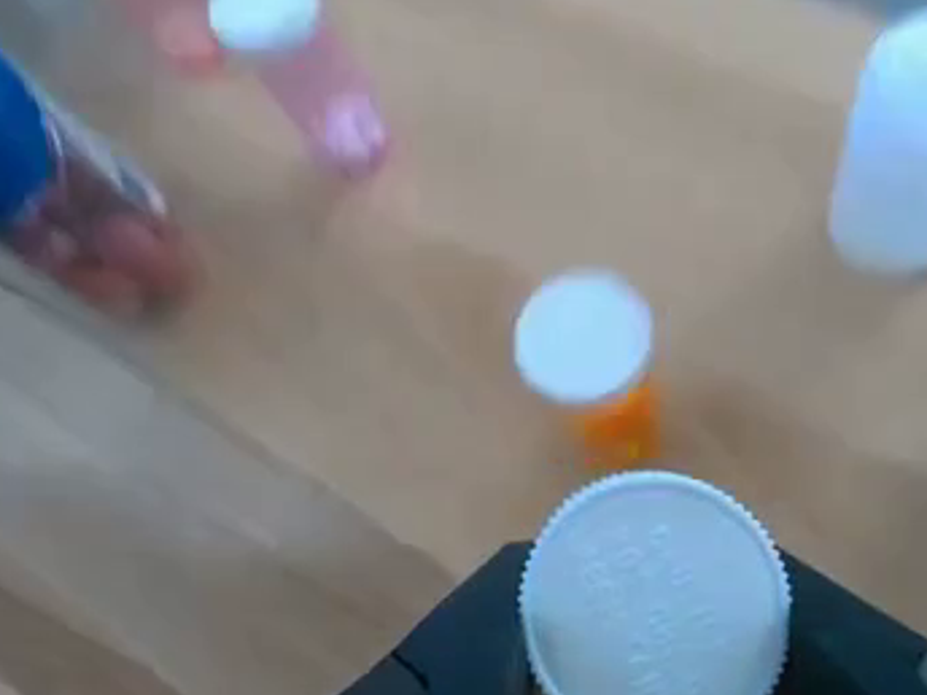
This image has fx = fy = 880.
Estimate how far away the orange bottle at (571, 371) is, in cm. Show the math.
Actual size ≈ 2.4 cm
Opposite edges: (522, 375), (648, 366)
Apparent size = √((648 - 522)² + (375 - 366)²) = 126 px
Distance = focal length · actual size / apparent size = 880 · 2.4 / 126 = 16.8 cm
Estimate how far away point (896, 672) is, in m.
0.070
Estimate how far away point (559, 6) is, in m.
0.268
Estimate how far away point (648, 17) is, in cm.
26.1
